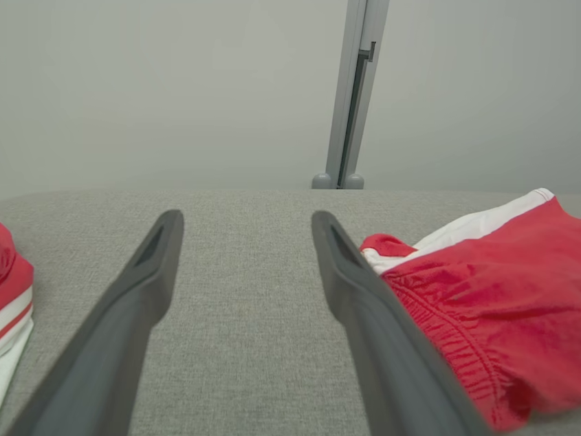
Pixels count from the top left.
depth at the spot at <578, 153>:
72.6 cm
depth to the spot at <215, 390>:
19.0 cm
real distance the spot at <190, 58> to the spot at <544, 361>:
61.0 cm
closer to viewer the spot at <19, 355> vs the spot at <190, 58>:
The spot at <19, 355>
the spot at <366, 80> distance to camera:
61.8 cm
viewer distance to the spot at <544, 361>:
17.1 cm
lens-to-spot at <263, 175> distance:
71.0 cm
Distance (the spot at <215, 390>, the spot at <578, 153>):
86.5 cm
